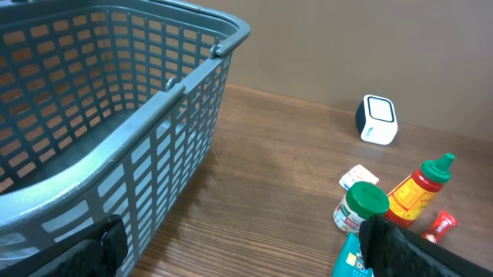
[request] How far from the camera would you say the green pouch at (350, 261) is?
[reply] around 39.6 centimetres
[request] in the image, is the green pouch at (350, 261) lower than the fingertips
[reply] yes
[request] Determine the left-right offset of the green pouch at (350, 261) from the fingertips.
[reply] 16.4 centimetres to the right
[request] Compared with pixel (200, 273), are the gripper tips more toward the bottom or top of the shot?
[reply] top
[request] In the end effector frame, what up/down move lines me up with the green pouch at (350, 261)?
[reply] 27.7 centimetres down
